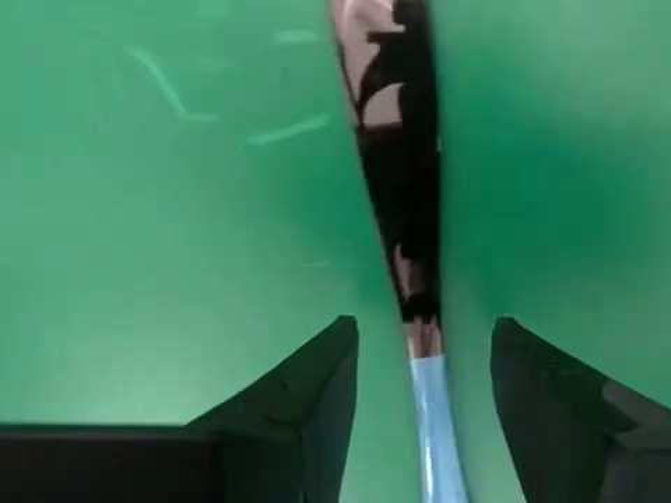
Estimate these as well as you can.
The blade located at (394, 168) is how far from the camera?
A. 2.4 cm B. 4.9 cm C. 9.9 cm D. 20.1 cm
C. 9.9 cm
Work out how far the blue handle located at (429, 421) is from the camera's viewpoint.
A. 32.7 cm B. 12.6 cm C. 20.3 cm
B. 12.6 cm
quick q: point (319, 365) under 3 cm from the cam?
A. No B. Yes
A. No
Which sits closer to the camera, point (106, 303) or point (407, 355), in this frame?
A. point (407, 355) B. point (106, 303)
A. point (407, 355)
Depth check: which is nearer the camera, point (136, 384) or point (582, 254)?
A. point (136, 384) B. point (582, 254)
B. point (582, 254)
For this image, determine the depth of point (239, 334).
A. 25.9 cm B. 13.4 cm
B. 13.4 cm
Give the depth of point (341, 350) relative to the camera.
A. 8.2 cm B. 5.3 cm C. 3.4 cm
A. 8.2 cm
